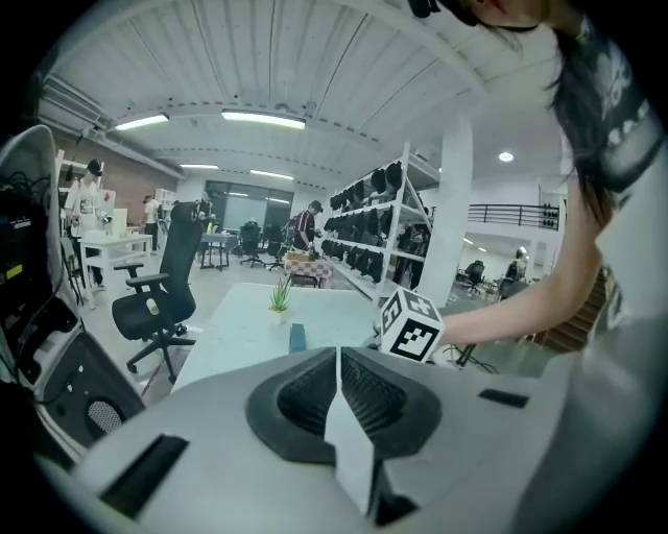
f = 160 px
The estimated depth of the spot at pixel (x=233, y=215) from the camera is 412.2 cm.
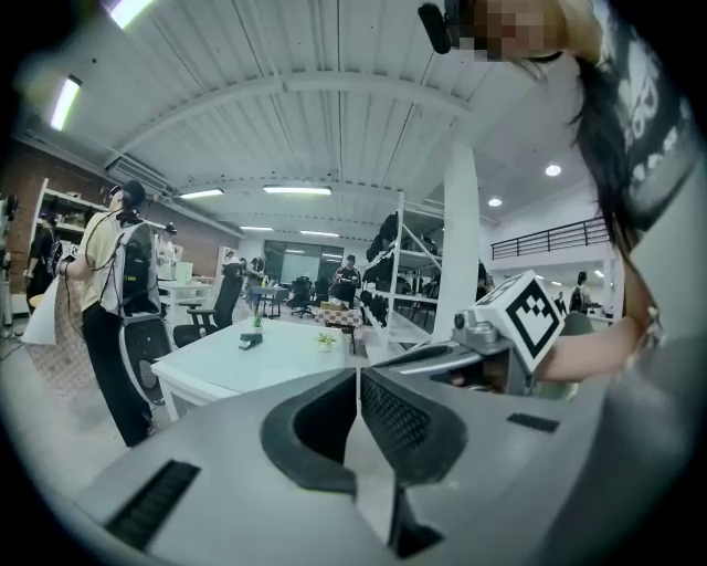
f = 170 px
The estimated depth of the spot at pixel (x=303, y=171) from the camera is 253.3 cm.
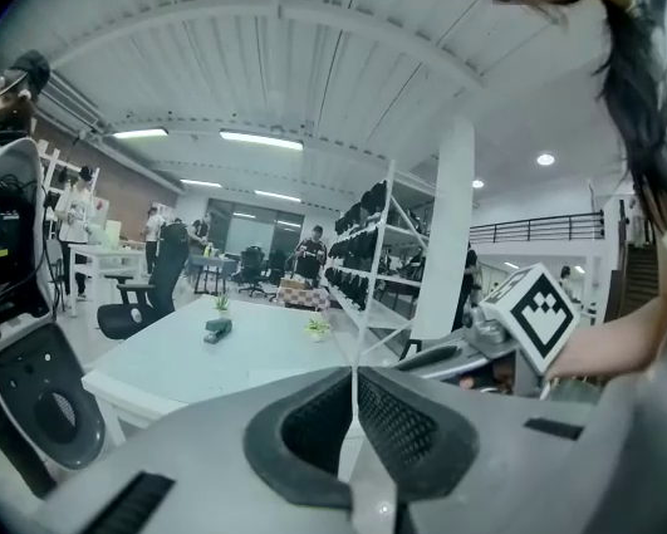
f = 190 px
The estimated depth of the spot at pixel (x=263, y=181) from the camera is 460.9 cm.
